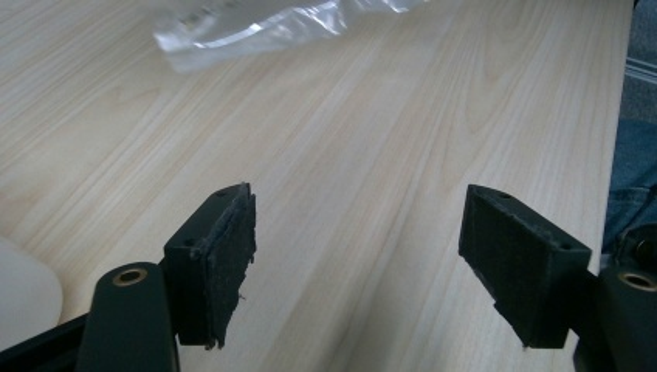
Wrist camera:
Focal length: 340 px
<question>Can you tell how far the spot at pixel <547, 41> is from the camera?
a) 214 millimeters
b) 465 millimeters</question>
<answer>a</answer>
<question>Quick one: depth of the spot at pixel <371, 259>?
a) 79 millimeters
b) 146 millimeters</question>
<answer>b</answer>
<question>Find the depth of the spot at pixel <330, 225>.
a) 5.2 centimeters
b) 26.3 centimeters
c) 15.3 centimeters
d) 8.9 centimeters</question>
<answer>c</answer>
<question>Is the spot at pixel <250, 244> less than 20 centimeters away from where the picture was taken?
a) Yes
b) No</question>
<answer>a</answer>
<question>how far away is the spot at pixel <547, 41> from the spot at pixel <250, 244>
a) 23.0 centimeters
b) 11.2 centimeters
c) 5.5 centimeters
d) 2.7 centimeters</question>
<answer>a</answer>
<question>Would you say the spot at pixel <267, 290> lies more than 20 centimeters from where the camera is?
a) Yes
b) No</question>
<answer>b</answer>
